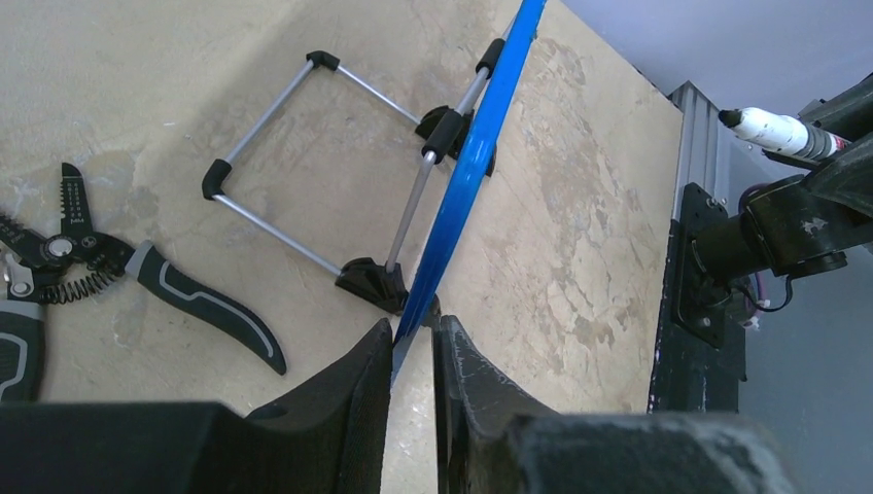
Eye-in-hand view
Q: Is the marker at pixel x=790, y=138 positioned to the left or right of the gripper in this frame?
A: Right.
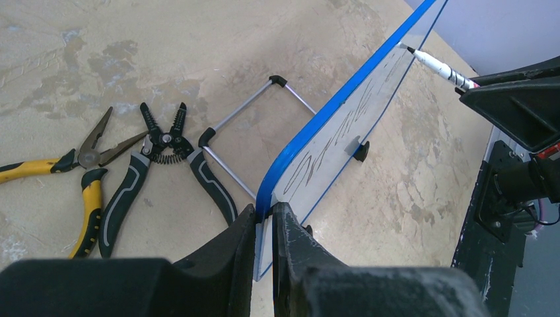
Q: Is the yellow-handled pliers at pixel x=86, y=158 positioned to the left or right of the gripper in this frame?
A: Left.
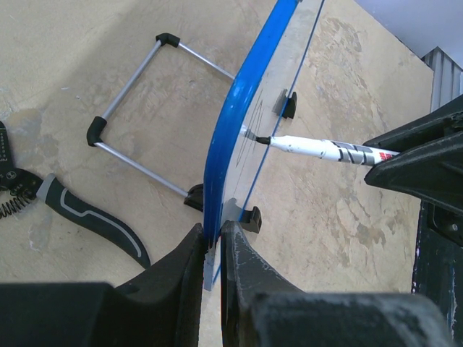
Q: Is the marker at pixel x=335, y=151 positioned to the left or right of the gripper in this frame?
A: Right.
